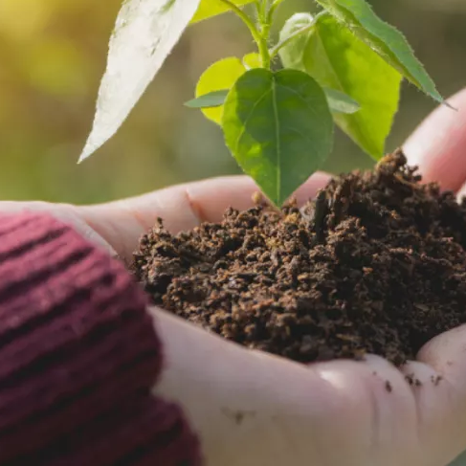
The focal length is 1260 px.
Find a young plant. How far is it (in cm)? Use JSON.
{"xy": [255, 84], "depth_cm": 29.2}
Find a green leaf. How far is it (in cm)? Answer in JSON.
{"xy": [144, 43], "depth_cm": 27.4}
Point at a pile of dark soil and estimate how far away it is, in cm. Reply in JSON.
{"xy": [334, 267], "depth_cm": 29.2}
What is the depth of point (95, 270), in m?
0.251
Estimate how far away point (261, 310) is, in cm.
27.6
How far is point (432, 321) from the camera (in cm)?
29.9
